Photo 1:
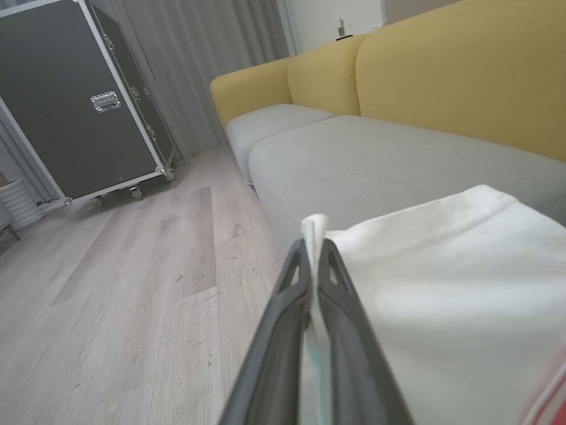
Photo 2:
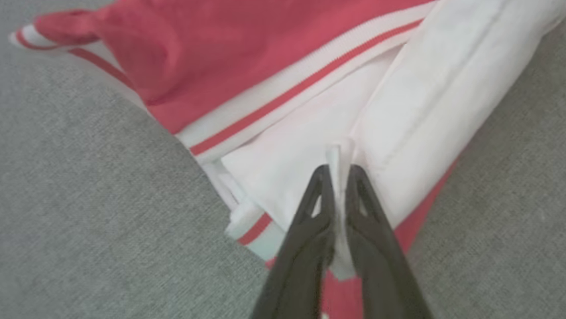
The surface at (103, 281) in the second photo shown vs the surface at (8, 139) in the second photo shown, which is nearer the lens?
The surface at (103, 281) in the second photo shown.

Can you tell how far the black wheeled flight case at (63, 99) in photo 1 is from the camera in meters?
1.92 m.

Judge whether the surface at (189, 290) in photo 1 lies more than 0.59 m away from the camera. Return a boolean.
True

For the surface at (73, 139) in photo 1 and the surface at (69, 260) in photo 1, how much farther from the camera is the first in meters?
0.39 m.

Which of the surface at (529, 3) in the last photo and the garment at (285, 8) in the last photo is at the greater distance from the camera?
The garment at (285, 8) in the last photo.

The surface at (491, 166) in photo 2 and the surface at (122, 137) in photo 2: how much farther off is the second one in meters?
0.03 m.

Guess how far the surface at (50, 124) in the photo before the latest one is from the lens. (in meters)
1.95 m.

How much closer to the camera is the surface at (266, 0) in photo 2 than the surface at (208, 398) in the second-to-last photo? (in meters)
0.55 m.

